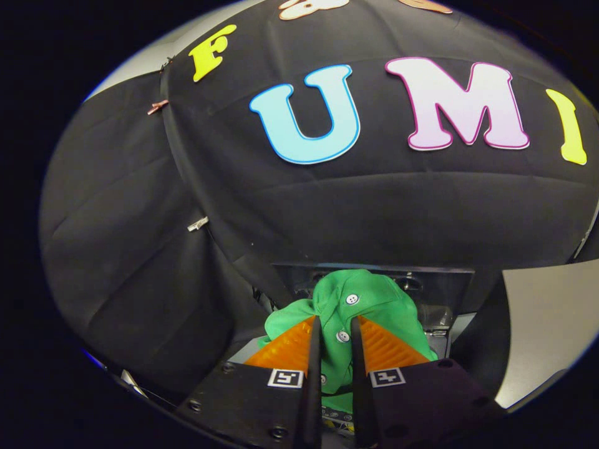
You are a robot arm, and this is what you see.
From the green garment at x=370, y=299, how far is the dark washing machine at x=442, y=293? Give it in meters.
0.242
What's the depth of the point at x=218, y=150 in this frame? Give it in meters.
0.728
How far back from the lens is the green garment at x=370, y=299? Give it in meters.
0.136
